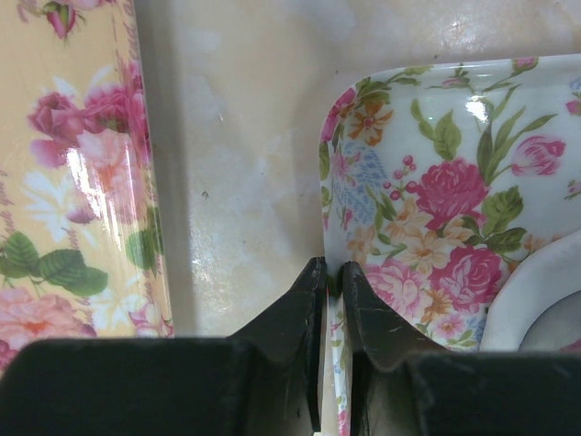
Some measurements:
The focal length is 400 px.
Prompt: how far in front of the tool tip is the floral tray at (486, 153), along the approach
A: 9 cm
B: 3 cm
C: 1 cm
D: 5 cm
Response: B

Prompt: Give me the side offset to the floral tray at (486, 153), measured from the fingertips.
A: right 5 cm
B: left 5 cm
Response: A

